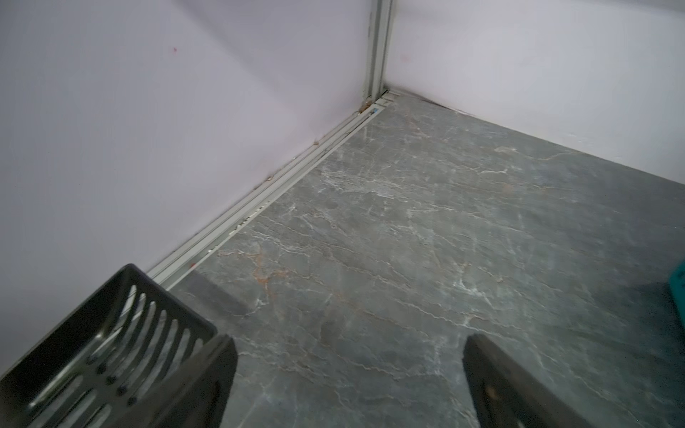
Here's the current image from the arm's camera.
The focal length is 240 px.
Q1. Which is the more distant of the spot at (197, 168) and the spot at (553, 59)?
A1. The spot at (553, 59).

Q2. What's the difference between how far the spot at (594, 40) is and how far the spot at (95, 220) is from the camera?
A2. 0.107 metres.

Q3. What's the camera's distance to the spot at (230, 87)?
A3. 0.261 metres.

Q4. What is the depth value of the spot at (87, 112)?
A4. 0.181 metres.

